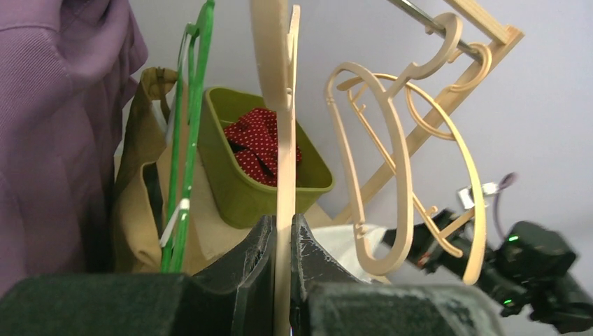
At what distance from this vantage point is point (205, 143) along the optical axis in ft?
2.489

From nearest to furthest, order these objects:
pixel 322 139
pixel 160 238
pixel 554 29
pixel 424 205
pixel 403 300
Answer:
pixel 403 300 < pixel 160 238 < pixel 554 29 < pixel 424 205 < pixel 322 139

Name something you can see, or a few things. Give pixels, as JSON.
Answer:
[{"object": "beige plastic hanger", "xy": [283, 139]}]

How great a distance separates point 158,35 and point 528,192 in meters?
0.877

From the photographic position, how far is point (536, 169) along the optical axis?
0.668 metres

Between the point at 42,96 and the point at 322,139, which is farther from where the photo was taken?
the point at 322,139

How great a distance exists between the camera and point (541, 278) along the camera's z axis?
14.49 inches

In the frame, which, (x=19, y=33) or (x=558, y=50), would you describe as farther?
(x=558, y=50)

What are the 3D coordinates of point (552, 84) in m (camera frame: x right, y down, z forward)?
(0.531, -0.182, 0.626)

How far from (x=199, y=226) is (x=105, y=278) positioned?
67.3 cm

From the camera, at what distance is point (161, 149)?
1.021 ft

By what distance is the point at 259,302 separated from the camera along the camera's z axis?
6.5cm

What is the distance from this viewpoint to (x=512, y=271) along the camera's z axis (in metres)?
0.376

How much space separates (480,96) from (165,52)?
716mm

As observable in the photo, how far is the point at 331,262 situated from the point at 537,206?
79.9cm

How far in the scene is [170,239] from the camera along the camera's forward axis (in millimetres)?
197

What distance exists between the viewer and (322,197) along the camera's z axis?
3.246 feet

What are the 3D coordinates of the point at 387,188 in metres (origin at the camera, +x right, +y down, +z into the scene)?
(0.248, 0.051, 0.865)
